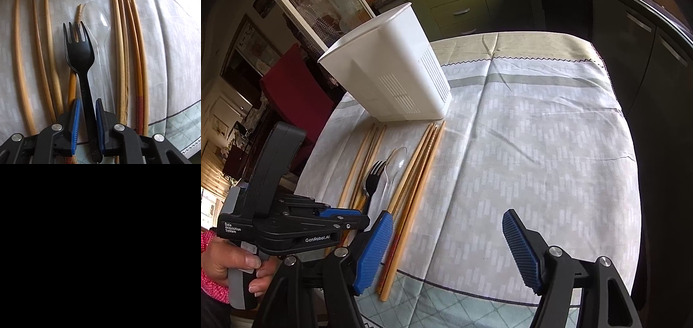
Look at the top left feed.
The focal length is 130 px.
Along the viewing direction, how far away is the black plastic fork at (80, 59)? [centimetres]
~11.8 cm.
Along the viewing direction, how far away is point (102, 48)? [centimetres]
~13.5 cm.
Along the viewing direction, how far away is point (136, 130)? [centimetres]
~15.0 cm.
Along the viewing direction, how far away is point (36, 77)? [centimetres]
~12.3 cm.
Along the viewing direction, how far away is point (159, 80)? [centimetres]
~15.4 cm.
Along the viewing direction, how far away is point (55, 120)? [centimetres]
~12.8 cm.
